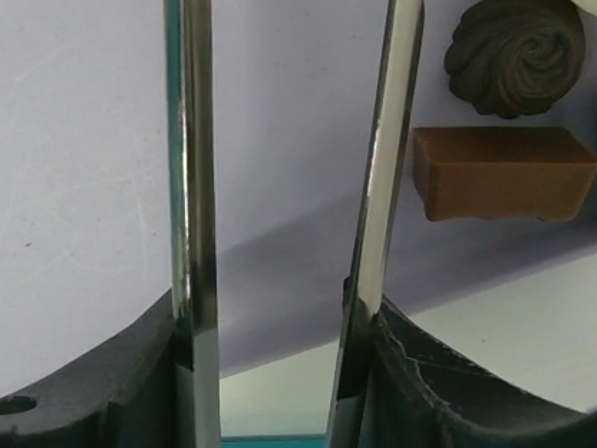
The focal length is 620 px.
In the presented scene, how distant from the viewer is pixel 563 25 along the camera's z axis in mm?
123

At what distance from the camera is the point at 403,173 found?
0.150 m

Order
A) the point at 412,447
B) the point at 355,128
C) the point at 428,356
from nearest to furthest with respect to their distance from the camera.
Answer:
the point at 412,447 → the point at 428,356 → the point at 355,128

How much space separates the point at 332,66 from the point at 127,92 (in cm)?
4.8

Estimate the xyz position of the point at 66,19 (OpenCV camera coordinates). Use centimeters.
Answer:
(-5.1, -4.5, 13.5)

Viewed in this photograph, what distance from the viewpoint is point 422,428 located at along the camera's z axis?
66mm

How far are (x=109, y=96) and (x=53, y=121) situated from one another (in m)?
0.015

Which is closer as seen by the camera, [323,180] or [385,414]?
[385,414]

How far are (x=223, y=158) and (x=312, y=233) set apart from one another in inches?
1.16

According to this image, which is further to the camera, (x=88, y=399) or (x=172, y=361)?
(x=172, y=361)

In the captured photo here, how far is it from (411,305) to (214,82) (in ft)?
0.241

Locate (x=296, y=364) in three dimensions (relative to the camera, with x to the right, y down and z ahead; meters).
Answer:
(-0.001, 0.040, 0.177)

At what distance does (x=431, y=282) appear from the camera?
0.526 ft

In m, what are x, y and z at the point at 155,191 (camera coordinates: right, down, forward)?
(-0.035, -0.008, 0.153)

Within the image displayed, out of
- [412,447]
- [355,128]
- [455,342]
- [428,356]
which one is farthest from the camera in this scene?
[455,342]

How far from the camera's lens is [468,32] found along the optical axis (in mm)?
133

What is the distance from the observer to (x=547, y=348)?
17.6cm

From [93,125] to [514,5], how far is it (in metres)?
0.097

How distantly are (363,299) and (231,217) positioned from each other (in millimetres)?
47

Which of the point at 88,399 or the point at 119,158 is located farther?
the point at 119,158

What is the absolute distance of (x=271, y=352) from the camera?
0.545 feet

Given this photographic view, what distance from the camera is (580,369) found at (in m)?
0.179

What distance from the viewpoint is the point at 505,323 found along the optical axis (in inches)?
6.78
